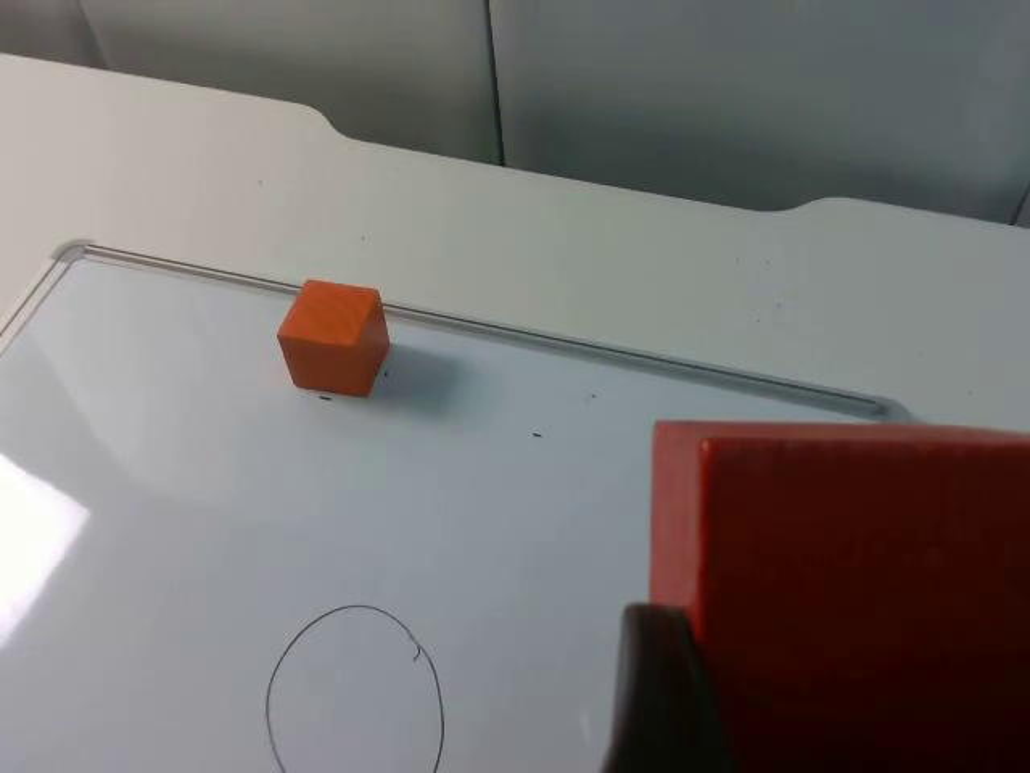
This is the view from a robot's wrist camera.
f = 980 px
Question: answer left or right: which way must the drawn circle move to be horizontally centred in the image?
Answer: Right.

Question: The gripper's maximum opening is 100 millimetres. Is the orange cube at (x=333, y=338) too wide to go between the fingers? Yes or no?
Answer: No.

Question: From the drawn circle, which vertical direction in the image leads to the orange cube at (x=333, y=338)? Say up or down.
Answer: Up.

